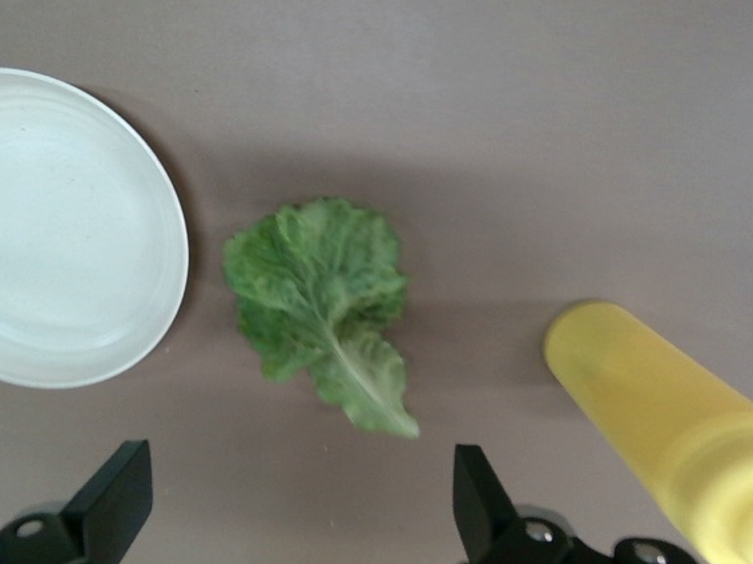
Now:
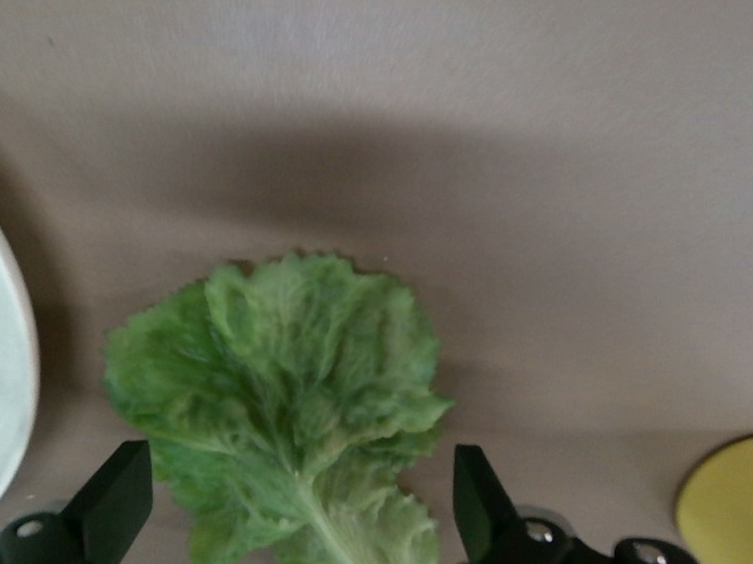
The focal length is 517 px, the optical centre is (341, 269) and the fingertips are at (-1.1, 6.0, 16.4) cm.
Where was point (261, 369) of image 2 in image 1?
[304, 260]
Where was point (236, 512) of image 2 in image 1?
[288, 350]
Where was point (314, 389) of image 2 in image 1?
[333, 272]
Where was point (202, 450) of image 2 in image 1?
[272, 307]
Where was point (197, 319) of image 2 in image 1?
[268, 237]
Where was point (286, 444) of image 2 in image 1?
[318, 302]
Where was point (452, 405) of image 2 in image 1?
[407, 278]
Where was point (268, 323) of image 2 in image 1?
[308, 234]
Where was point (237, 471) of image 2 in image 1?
[289, 325]
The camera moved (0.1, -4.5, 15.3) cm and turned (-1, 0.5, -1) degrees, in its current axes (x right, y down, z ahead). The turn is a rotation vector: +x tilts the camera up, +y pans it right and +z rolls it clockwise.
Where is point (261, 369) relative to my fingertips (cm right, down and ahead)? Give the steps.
Same point in image 1: (304, 260)
Lens distortion: small
Corrected for the turn = (304, 260) rotated by (1, -0.5, 1) degrees = (300, 250)
Disparity in y = 250 − 369 = -119 px
Pixels from centre = 250 − 269 = -19 px
Depth = (focal length × move down − pixels from centre × move ahead) / disparity = (517 × (-4.5) − (-19) × 15.3) / (-119) = (-2326.5 − (-290.7)) / (-119) = -2035.8 / (-119) = 17.1 cm
Right of the camera = (x − centre x) × depth / focal length = (261 − 341) × 17.1 / 517 = -2.6 cm
Down from the camera = (y − centre y) × depth / focal length = (369 − 269) × 17.1 / 517 = 3.3 cm
Offset = (right, down, depth) − fingertips = (-2.6, 3.3, 17.1) − (-1.1, 6.0, 16.4) = (-1.5, -2.7, 0.7) cm
Between the fingers? no
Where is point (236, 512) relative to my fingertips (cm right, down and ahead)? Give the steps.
Same point in image 1: (288, 350)
Lens distortion: small
Corrected for the turn = (288, 350) rotated by (1, -0.5, 1) degrees = (282, 340)
Disparity in y = 340 − 512 = -172 px
Pixels from centre = 340 − 269 = 71 px
Depth = (focal length × move down − pixels from centre × move ahead) / disparity = (517 × (-4.5) − 71 × 15.3) / (-172) = (-2326.5 − 1086.3) / (-172) = -3412.8 / (-172) = 19.8 cm
Right of the camera ≈ -4.1 cm
Down from the camera ≈ 9.5 cm
Offset = (right, down, depth) − fingertips = (-4.1, 9.5, 19.8) − (-1.1, 6.0, 16.4) = (-3.0, 3.5, 3.4) cm
Between the fingers? no
